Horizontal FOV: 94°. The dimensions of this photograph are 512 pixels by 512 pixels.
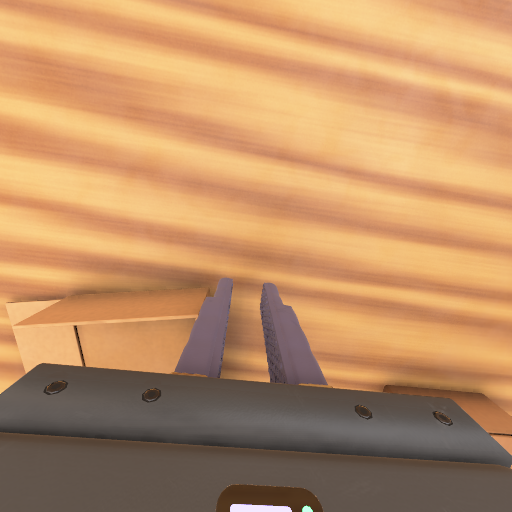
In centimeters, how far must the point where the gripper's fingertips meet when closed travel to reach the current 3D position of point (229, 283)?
2.4

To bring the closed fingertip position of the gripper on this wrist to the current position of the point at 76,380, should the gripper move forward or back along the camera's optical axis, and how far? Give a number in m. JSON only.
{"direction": "back", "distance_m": 0.142}

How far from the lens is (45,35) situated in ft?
0.63

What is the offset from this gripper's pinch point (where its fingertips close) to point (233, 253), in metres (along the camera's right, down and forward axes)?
(-0.015, -0.035, 0.033)

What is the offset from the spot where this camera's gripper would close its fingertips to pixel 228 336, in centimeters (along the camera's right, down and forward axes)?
(-2.2, 5.6, 5.3)

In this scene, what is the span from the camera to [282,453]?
0.05 meters

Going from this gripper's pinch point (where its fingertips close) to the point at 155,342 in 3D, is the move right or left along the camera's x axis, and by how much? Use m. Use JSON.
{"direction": "left", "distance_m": 0.099}

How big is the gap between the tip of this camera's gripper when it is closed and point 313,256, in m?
0.08

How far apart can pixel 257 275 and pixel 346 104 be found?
0.18 metres

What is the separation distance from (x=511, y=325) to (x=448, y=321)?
0.254 feet

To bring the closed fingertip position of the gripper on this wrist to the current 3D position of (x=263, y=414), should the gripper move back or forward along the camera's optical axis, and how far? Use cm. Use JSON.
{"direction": "back", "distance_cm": 14.4}

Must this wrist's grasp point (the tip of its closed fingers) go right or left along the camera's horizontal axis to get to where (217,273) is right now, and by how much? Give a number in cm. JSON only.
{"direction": "left", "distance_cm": 3.1}

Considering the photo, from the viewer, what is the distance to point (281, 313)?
0.478ft

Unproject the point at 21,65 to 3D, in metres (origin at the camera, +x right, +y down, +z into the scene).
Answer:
(-0.194, -0.157, 0.195)

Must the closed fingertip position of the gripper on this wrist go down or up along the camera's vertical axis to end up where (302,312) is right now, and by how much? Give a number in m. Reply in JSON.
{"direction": "down", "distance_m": 0.029}

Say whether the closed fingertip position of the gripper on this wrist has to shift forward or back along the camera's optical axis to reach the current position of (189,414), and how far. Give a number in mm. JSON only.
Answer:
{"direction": "back", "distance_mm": 147}

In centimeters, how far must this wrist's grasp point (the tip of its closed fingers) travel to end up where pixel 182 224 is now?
9.3

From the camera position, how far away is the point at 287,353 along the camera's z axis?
10.8cm

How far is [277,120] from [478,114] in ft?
0.62

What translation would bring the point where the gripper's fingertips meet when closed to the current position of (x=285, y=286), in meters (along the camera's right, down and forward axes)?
(0.039, 0.000, 0.044)
